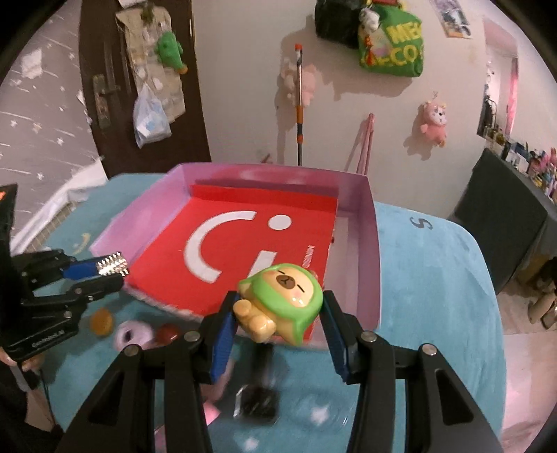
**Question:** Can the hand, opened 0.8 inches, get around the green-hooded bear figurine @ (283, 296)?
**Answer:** No.

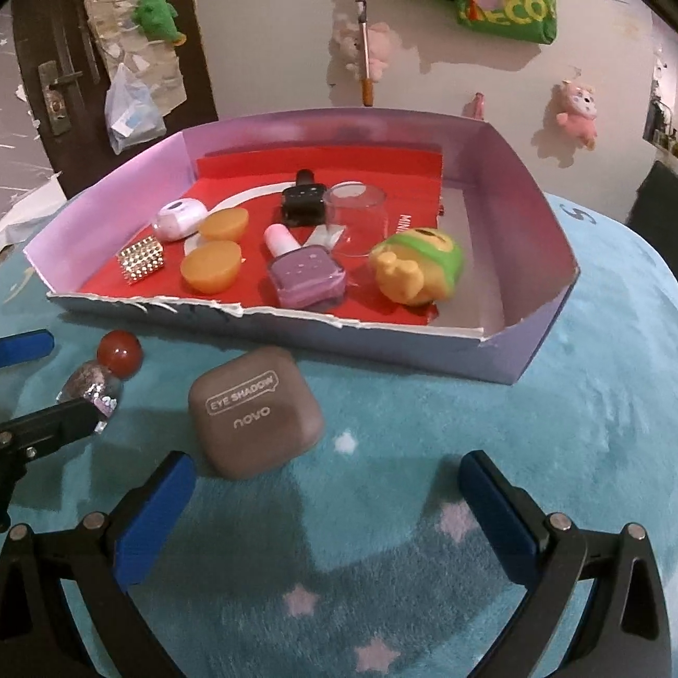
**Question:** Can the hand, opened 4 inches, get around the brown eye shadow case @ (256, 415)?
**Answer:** Yes.

